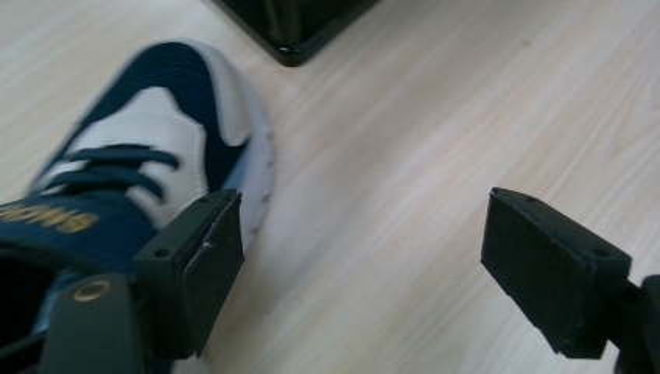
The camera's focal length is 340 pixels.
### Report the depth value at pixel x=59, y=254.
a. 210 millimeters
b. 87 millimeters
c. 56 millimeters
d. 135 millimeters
b

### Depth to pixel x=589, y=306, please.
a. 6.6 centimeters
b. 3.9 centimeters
a

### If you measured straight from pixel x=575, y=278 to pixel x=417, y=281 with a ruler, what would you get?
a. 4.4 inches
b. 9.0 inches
a

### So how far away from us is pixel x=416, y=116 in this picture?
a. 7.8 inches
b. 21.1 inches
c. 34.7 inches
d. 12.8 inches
a

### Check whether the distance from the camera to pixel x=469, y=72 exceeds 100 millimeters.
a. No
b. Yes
b

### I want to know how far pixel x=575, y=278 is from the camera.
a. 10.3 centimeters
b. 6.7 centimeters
b

